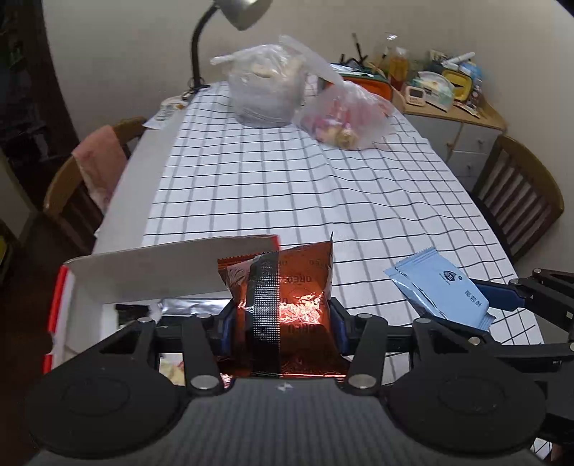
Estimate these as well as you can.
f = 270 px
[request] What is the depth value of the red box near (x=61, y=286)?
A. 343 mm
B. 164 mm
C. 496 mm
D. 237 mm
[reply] D
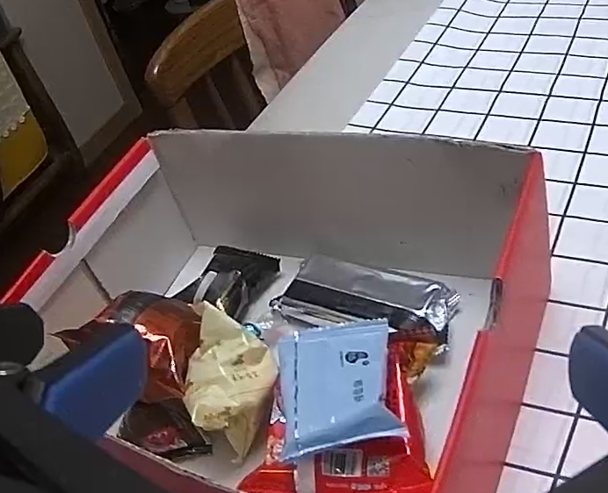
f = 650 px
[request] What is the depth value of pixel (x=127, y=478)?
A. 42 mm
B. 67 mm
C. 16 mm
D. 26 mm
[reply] B
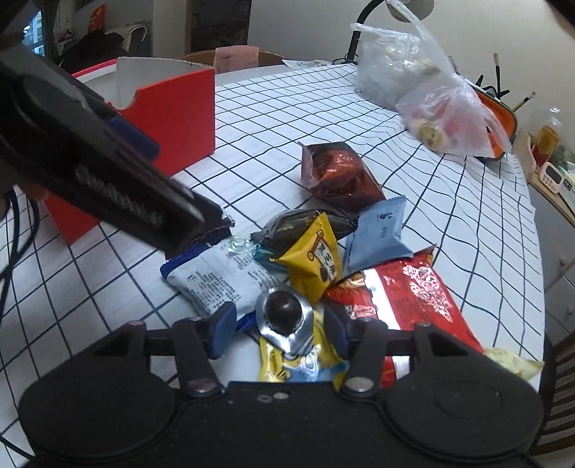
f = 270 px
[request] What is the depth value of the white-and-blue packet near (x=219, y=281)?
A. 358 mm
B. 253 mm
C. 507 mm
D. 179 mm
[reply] D
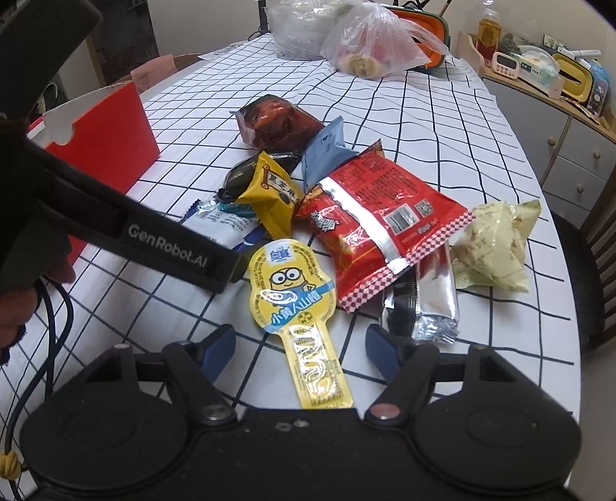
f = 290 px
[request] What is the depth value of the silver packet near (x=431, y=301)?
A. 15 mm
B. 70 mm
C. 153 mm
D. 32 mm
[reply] C
